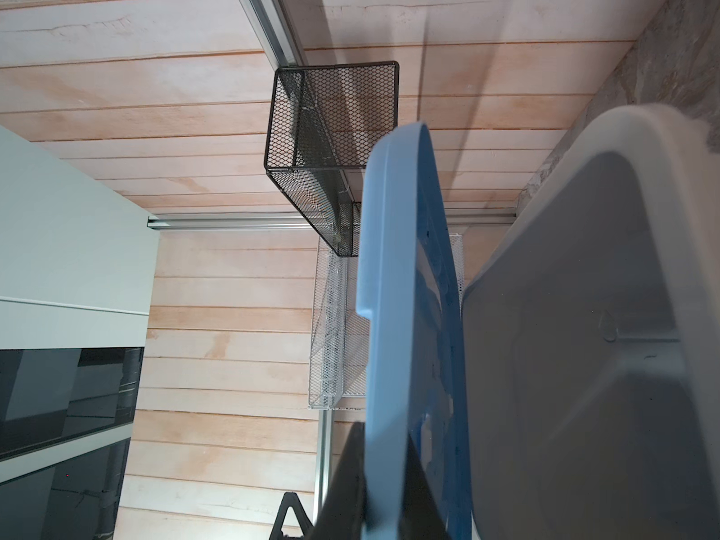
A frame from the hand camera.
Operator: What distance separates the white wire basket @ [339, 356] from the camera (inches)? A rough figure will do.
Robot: 25 inches.
